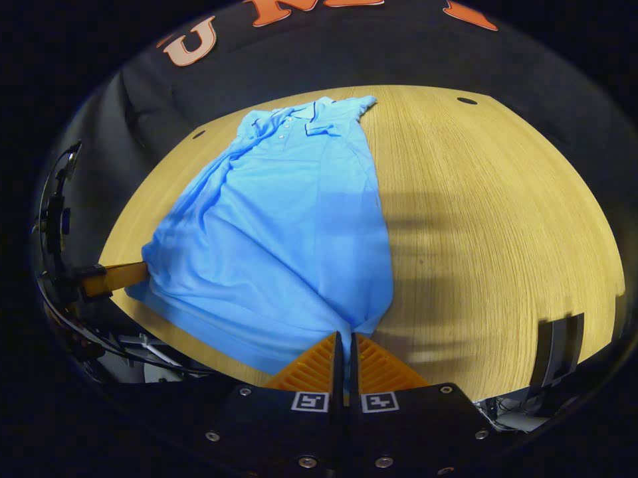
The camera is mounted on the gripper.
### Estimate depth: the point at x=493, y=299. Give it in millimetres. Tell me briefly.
The point at x=493, y=299 sits 119 millimetres from the camera.

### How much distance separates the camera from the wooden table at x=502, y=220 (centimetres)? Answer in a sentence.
In camera coordinates, the wooden table at x=502, y=220 has a depth of 14.9 centimetres.

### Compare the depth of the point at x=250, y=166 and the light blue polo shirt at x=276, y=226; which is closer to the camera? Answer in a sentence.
In this photo, of the point at x=250, y=166 and the light blue polo shirt at x=276, y=226, the one closer to the camera is the light blue polo shirt at x=276, y=226.

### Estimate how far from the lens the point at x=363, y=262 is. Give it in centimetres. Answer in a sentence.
From the viewpoint of this photo, the point at x=363, y=262 is 16.3 centimetres away.

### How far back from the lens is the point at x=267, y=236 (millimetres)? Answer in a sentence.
The distance from the camera to the point at x=267, y=236 is 201 millimetres.

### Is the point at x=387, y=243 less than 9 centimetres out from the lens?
No.

